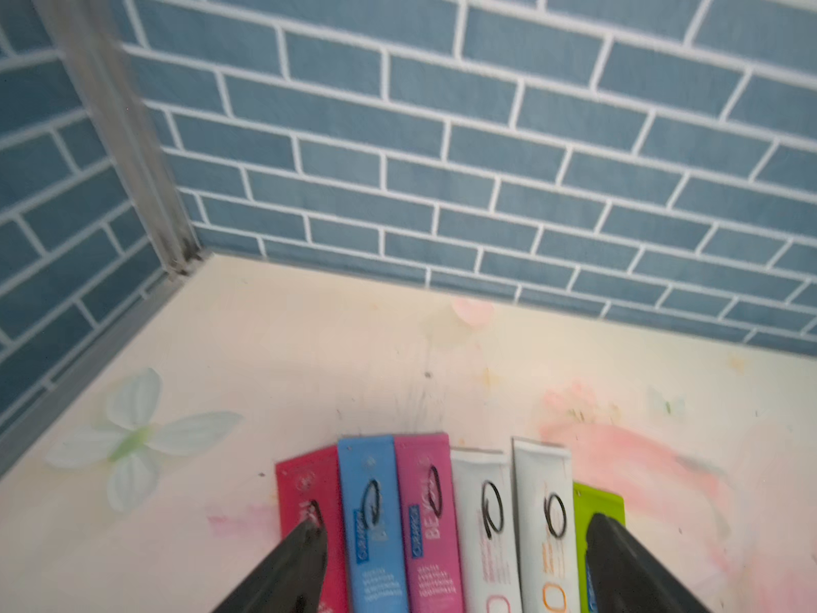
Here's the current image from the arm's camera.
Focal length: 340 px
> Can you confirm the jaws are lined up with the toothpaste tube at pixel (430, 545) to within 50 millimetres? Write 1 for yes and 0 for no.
0
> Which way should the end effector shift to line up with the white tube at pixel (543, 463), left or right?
right
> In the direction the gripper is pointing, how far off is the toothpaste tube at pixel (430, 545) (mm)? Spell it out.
seventy-two millimetres
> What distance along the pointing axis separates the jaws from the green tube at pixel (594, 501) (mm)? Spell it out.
one hundred twenty millimetres
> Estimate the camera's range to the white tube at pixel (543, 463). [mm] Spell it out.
two hundred eighty-six millimetres
